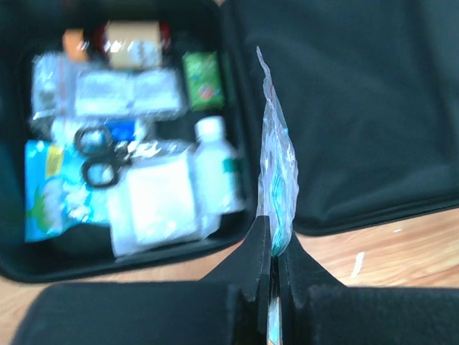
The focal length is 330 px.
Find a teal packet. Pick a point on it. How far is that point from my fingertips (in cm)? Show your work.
Where the fingertips would meet: at (274, 226), depth ≈ 14.9 cm
Teal packet: at (65, 204), depth ≈ 31.2 cm
Forward = object depth - fingertip depth = 31.2 - 14.9 = 16.3 cm
Right of the fingertips ≈ -20.2 cm
Down from the fingertips ≈ 0.0 cm
Distance = √(forward² + right² + down²) = √(16.3² + (-20.2)² + 0.0²) = 26.0 cm
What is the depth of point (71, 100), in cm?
31.7
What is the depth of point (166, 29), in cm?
33.8
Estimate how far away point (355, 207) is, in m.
0.32
